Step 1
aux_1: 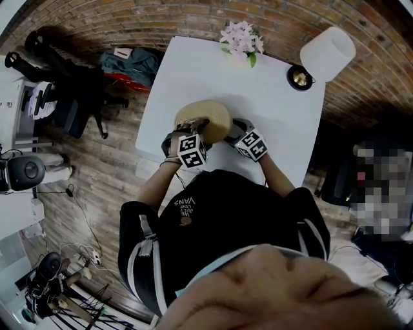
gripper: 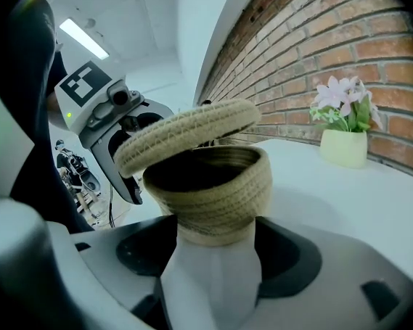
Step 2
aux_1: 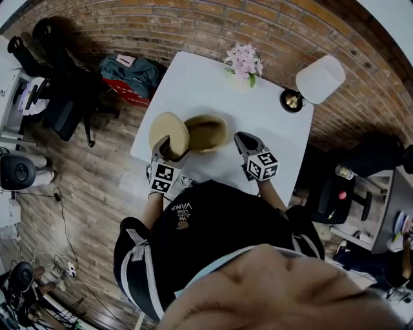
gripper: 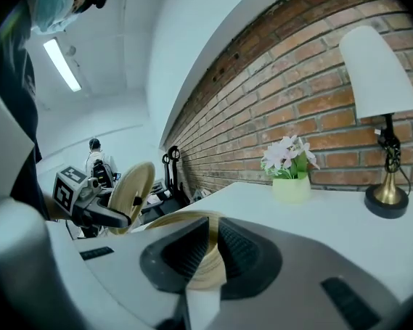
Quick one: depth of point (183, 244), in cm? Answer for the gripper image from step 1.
I'd estimate 12.5 cm.
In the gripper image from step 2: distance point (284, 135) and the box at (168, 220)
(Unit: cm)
I get 48.0 cm.
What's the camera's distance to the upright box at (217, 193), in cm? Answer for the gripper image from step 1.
I'd say 7.5 cm.
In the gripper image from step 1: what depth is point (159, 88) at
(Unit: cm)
It's about 232.4 cm away.
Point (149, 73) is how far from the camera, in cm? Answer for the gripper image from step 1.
The camera is 218.0 cm from point (149, 73).
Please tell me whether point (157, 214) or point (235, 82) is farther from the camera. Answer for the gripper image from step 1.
Probably point (235, 82).
